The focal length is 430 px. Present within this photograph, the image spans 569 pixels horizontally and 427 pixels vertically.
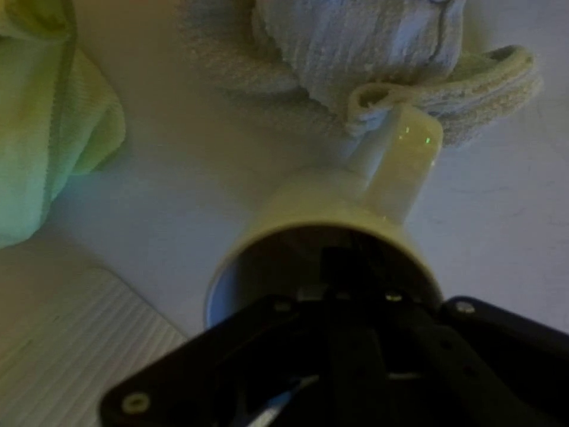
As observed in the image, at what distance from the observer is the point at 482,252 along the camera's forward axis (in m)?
0.240

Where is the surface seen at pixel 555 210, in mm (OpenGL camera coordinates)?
(137, 2, -227)

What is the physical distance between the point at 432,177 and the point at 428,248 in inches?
1.61

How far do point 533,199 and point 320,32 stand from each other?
14.5 centimetres

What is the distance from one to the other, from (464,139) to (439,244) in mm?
79

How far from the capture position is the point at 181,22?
7.21 inches

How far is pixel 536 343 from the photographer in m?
0.107

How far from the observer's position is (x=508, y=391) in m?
0.083

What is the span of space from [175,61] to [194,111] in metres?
0.027

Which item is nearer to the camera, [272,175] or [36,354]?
[36,354]

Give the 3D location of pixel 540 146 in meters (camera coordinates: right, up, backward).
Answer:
(0.123, 0.032, -0.217)

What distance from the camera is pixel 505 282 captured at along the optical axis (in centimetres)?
24.5

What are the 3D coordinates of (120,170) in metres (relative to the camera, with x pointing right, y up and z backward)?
(-0.095, 0.025, -0.247)

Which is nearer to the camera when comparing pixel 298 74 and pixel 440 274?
pixel 298 74

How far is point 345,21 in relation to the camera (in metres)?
0.153

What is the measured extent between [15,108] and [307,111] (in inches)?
5.11

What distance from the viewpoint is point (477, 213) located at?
233 mm

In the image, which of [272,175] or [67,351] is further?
[272,175]

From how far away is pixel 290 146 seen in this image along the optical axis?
231 mm

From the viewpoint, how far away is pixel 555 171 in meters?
0.220

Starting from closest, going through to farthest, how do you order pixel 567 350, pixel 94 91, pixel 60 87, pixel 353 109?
1. pixel 567 350
2. pixel 353 109
3. pixel 60 87
4. pixel 94 91

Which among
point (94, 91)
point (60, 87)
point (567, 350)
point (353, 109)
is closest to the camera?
point (567, 350)

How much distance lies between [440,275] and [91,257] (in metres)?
0.212
